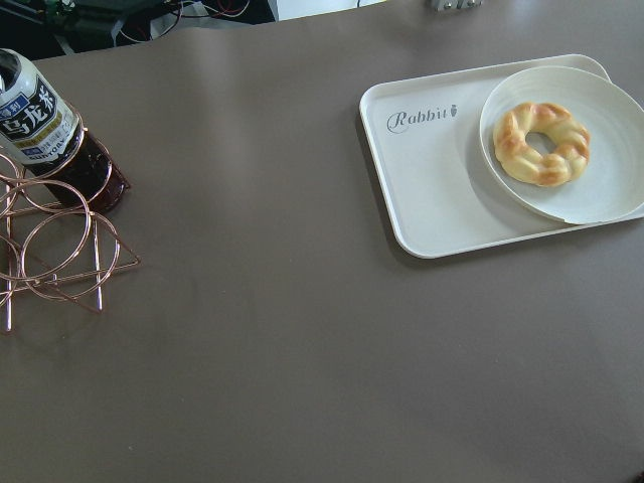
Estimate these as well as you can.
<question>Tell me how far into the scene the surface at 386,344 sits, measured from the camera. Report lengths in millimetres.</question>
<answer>The depth is 451 mm.</answer>
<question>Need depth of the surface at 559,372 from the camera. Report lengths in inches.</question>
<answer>Maybe 17.5 in.</answer>
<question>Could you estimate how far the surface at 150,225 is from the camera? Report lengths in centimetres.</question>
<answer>The camera is 49.2 cm from the surface at 150,225.</answer>
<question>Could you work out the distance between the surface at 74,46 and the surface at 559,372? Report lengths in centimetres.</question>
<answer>It comes to 69.8 cm.</answer>
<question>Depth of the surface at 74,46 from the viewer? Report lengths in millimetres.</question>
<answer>The surface at 74,46 sits about 621 mm away.</answer>
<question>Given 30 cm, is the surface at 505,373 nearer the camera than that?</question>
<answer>Nope.</answer>
